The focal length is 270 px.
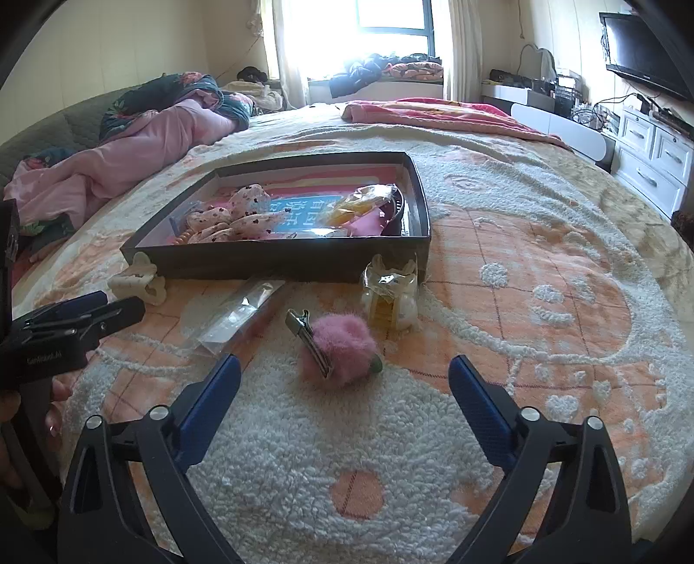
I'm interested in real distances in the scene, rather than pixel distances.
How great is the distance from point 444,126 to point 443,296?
689 millimetres

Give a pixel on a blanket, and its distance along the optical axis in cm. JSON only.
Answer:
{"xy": [542, 269], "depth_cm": 18.1}

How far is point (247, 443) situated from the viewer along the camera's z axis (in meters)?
0.104

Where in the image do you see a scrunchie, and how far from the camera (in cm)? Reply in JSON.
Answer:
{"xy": [243, 217], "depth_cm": 22.3}

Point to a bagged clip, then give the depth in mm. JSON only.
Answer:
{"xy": [391, 295], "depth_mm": 150}

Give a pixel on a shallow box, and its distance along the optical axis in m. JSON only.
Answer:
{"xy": [278, 260], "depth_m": 0.187}

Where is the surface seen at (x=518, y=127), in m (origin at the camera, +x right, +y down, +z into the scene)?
(0.585, -0.527, 0.635)

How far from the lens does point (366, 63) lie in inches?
79.42

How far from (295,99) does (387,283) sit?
106.77 inches

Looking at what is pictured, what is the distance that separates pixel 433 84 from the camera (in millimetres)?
2049

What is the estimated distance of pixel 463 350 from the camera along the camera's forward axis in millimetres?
138

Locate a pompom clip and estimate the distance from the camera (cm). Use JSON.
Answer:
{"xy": [341, 349], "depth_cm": 11.6}

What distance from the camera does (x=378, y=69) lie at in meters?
2.037

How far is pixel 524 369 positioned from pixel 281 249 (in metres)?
0.172

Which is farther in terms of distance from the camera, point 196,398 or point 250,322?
point 250,322

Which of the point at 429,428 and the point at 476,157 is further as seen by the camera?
the point at 476,157

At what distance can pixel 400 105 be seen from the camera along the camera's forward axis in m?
0.918

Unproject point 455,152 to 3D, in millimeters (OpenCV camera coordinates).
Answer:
(209, -250, 426)

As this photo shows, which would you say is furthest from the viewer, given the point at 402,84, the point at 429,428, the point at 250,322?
the point at 402,84

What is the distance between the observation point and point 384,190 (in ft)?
0.705

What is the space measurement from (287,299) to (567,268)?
0.245 metres

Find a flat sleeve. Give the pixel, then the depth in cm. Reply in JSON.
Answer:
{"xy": [241, 315], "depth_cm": 14.8}

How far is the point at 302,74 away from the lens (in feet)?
6.561
